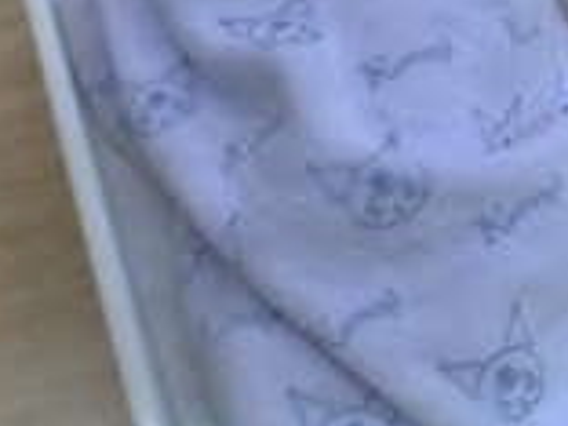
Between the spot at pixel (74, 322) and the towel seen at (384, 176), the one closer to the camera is the towel seen at (384, 176).
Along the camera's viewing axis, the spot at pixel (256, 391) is 19.7 centimetres out.
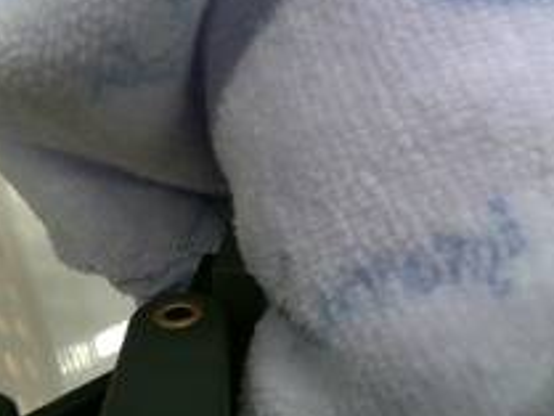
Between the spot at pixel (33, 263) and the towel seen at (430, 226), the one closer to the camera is the towel seen at (430, 226).
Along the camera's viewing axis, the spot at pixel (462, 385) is 5.9 centimetres out.
